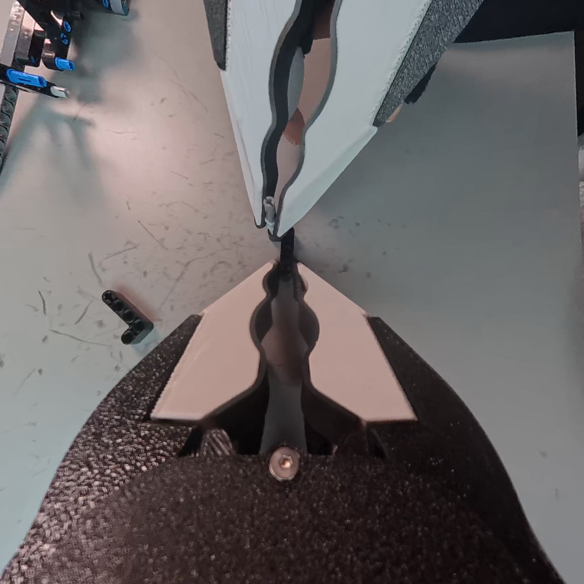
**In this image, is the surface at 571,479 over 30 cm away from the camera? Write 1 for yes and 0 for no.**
0

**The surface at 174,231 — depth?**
15.8 cm

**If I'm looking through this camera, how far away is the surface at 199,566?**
3.9 cm

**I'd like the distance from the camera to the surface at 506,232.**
16.1 cm

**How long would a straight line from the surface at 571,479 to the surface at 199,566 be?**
19.0 cm

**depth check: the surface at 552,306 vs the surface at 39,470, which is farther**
The surface at 552,306

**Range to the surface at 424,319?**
15.1 cm

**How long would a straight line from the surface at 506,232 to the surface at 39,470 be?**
28.6 cm

